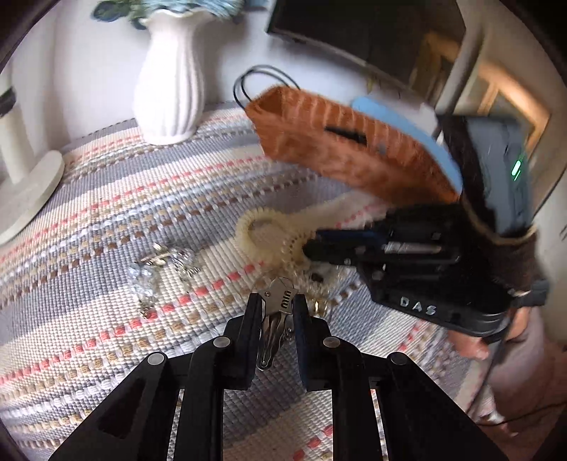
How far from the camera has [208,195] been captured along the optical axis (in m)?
0.195

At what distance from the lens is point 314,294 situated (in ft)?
0.509

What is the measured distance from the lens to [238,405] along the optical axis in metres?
0.100

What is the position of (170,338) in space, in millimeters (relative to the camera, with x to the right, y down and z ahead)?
(-67, 60, 114)

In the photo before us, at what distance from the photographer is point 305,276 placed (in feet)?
0.537

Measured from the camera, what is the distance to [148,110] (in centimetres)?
18.4

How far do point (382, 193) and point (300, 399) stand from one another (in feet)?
0.799

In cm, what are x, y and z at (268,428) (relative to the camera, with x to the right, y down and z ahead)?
(-0.6, 10.9, 9.4)

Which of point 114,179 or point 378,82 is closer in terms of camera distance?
point 114,179

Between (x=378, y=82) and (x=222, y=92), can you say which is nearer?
(x=222, y=92)

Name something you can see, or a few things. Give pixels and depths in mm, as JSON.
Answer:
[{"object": "silver wrench-shaped clip", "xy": [275, 312], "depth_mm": 122}, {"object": "striped woven mat", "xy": [106, 199], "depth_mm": 162}]

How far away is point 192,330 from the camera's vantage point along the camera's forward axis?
0.122 metres

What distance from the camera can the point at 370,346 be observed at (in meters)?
0.141

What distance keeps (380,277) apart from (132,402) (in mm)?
126

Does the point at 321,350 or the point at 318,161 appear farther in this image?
the point at 318,161

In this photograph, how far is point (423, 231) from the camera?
0.443 ft

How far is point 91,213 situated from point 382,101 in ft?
2.951

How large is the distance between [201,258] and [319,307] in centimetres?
9.3
